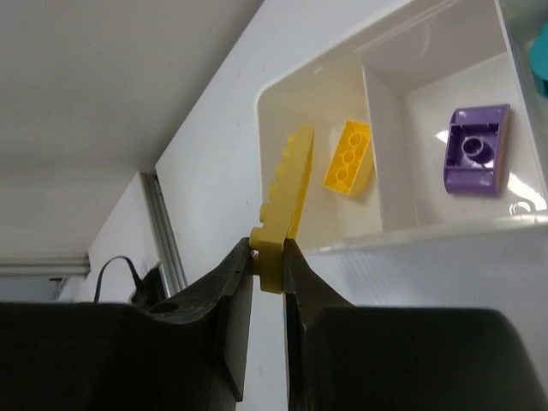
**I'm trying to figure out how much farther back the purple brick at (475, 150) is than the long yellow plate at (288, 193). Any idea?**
~0.082 meters

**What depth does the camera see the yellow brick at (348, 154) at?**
~0.286 meters

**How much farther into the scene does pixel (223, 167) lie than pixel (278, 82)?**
~0.190 meters

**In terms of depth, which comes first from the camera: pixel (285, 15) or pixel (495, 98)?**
Pixel (495, 98)

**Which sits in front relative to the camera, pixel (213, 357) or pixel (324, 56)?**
Pixel (213, 357)

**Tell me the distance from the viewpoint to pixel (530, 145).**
~0.220 meters

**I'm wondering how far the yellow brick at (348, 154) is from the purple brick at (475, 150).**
~0.096 meters

